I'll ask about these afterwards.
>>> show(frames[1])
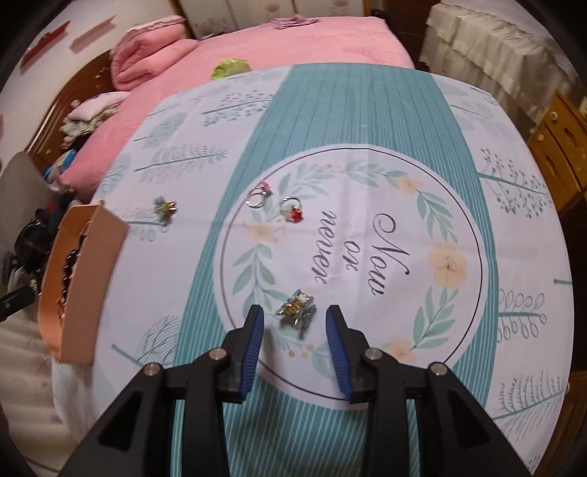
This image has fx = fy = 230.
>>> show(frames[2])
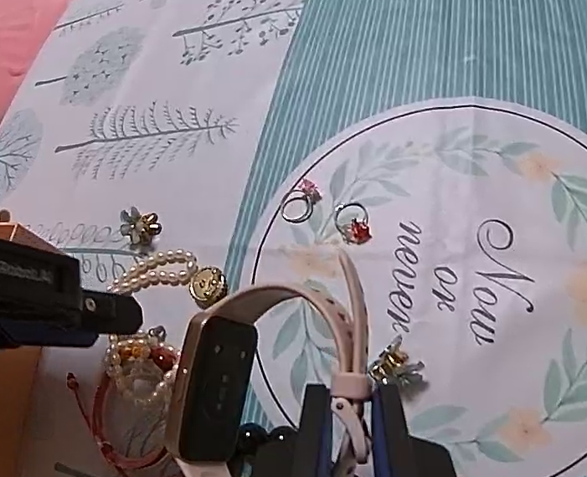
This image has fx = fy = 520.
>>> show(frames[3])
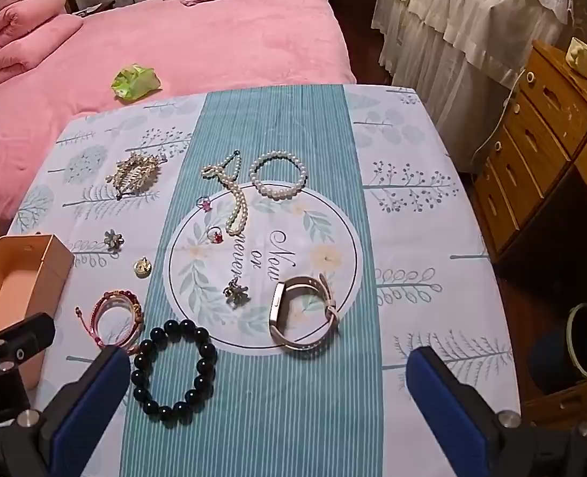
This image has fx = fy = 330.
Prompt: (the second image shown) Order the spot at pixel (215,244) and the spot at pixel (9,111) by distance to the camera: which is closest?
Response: spot at pixel (215,244)

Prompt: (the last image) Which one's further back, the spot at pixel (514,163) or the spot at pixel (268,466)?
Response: spot at pixel (514,163)

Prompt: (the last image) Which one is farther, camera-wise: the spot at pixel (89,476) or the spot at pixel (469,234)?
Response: spot at pixel (469,234)

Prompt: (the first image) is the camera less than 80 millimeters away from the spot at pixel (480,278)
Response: No

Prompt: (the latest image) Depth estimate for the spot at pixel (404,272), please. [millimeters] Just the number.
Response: 319

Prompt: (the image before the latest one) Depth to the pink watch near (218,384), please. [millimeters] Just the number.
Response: 141

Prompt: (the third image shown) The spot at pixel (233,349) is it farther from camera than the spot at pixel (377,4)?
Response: No

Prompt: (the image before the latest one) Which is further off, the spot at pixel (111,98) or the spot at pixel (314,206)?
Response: spot at pixel (111,98)

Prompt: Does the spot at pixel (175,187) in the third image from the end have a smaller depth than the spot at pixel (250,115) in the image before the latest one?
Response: Yes

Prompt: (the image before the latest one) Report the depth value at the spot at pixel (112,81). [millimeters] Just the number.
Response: 377

